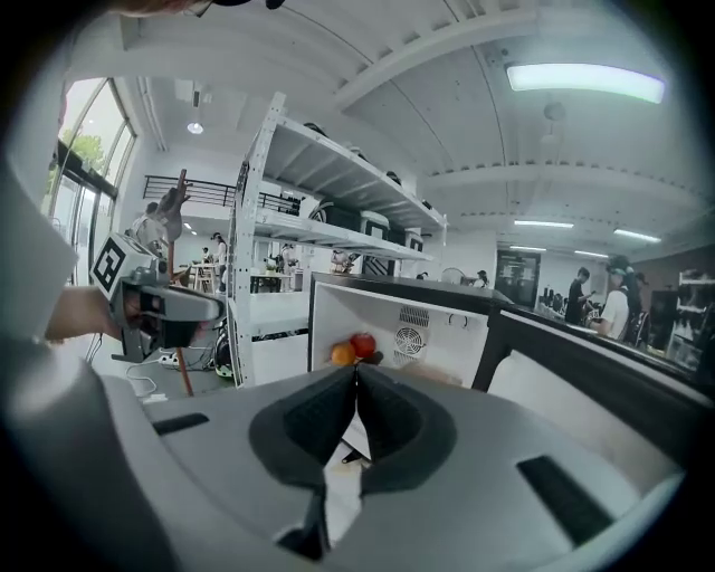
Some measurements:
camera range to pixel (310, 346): 1.5 feet
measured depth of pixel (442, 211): 11.7 feet
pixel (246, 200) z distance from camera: 1.6 feet
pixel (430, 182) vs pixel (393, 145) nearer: Pixel (393, 145)
